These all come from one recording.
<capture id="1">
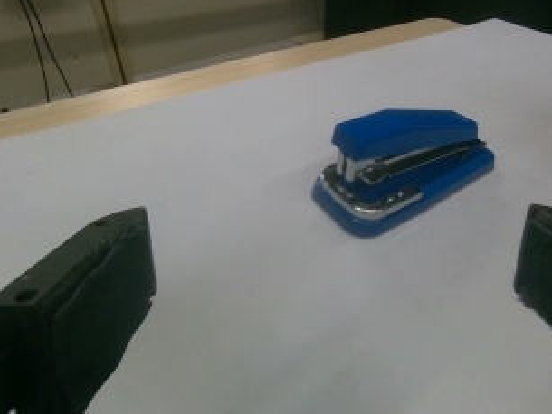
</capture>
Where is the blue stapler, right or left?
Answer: right
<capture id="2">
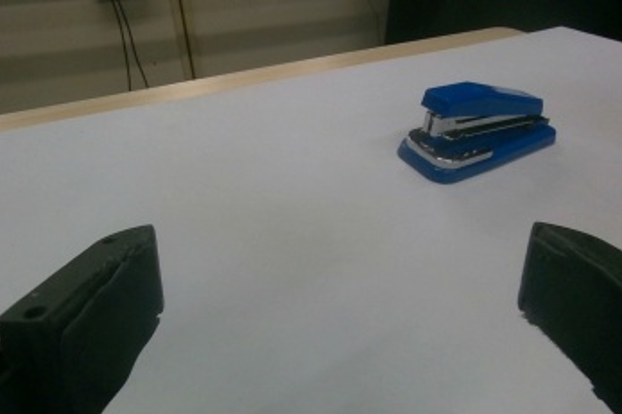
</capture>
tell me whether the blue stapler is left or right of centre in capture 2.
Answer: right
